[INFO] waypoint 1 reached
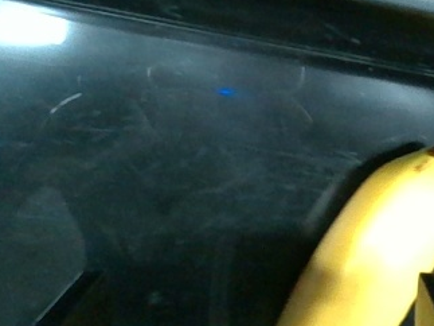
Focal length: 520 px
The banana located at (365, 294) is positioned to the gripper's right.
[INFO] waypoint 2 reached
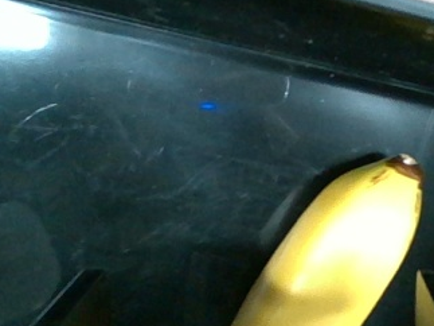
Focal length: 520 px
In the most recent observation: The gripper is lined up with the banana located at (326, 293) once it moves 0.020m right and 0.002m up.
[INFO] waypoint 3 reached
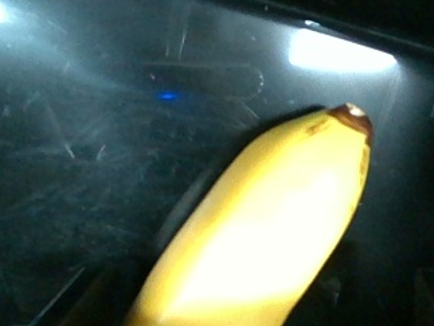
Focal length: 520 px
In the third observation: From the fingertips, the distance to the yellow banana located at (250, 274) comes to 0.041m.
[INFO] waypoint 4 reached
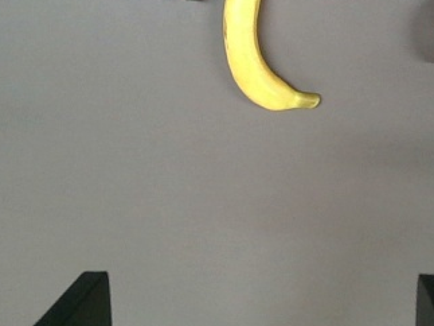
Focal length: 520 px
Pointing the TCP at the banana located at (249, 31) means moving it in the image up.
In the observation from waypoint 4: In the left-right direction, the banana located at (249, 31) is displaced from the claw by 0.039m left.
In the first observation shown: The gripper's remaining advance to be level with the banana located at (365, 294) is 0.010m.
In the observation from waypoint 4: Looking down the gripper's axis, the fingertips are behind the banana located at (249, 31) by 0.394m.
